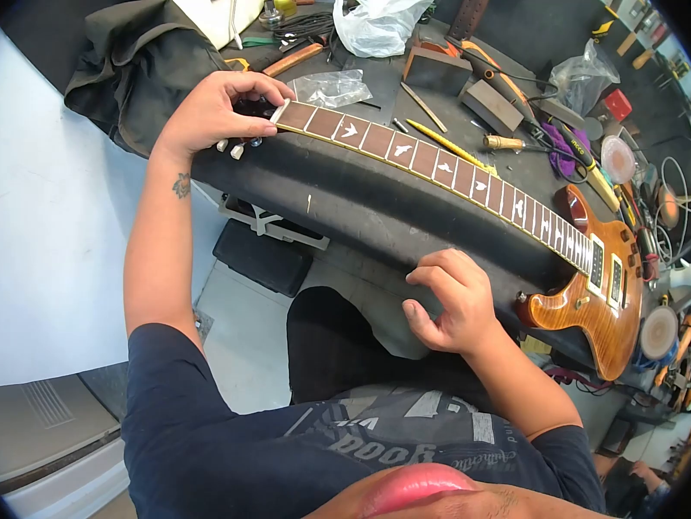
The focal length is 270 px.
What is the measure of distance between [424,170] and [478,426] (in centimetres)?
30.1

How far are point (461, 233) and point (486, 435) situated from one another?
0.26 meters

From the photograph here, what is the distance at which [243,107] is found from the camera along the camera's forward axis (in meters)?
0.29

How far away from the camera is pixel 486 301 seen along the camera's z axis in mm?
265

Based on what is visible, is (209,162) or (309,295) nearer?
(209,162)

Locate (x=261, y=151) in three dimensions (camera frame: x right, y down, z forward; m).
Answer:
(-0.114, -0.149, 0.329)

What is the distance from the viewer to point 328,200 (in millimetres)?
327

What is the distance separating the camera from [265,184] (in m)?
0.32

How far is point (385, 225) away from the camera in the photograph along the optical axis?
1.078 feet

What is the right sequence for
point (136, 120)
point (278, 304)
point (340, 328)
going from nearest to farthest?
point (136, 120) < point (340, 328) < point (278, 304)

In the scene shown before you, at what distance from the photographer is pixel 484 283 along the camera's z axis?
262mm

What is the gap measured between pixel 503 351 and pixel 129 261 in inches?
18.75

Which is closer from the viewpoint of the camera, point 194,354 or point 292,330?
point 194,354

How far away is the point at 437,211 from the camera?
334 millimetres

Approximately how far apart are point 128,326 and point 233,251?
0.65 metres

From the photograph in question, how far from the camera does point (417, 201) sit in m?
0.34

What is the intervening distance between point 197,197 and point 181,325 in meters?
0.67

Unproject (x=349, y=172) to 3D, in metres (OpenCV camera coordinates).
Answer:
(0.006, -0.114, 0.335)

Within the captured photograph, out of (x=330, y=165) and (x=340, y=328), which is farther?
(x=340, y=328)

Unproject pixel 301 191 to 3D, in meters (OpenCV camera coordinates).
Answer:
(-0.055, -0.086, 0.325)

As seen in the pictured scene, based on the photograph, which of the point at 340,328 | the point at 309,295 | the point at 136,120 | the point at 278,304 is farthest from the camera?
the point at 278,304

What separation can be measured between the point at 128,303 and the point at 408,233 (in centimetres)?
37.3

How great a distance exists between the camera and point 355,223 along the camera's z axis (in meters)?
0.33
